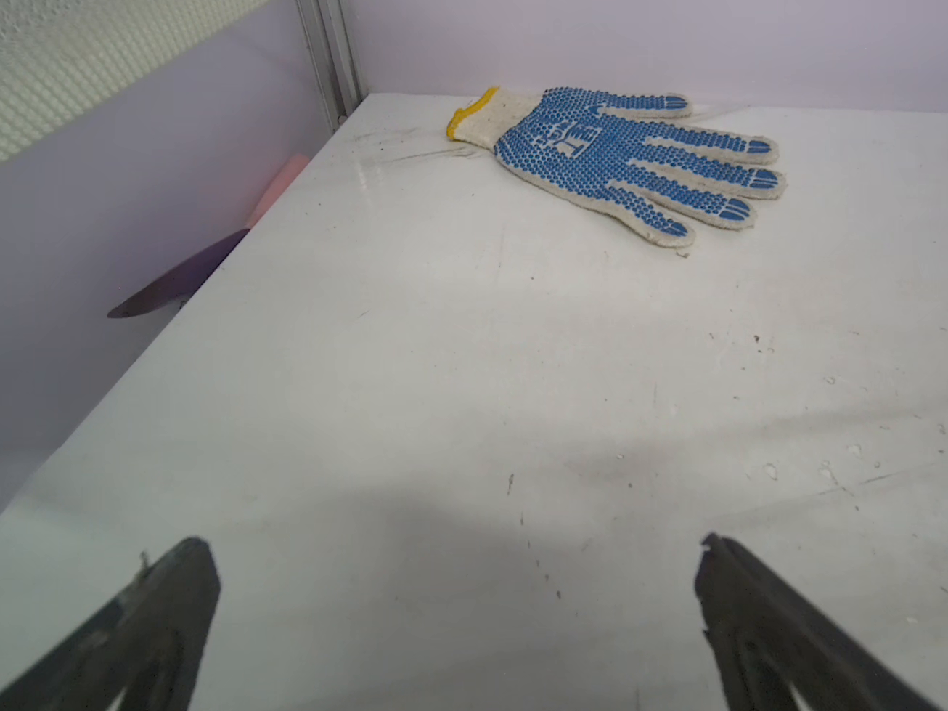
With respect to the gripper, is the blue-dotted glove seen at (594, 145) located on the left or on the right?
right

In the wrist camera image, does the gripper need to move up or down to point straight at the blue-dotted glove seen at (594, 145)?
up

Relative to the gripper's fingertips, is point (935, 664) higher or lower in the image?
lower

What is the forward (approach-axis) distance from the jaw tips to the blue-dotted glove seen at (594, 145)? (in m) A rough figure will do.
approximately 0.29 metres

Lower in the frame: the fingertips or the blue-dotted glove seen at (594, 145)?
the fingertips

